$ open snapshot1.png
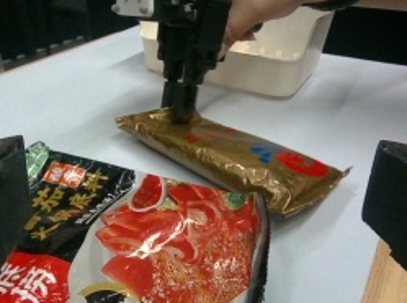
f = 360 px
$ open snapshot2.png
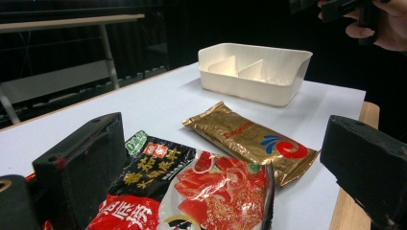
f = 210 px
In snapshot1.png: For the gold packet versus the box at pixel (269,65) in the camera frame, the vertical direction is down.
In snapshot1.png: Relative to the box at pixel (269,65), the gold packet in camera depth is closer.
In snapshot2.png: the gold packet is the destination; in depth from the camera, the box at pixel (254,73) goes closer
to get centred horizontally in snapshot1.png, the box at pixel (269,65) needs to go left.
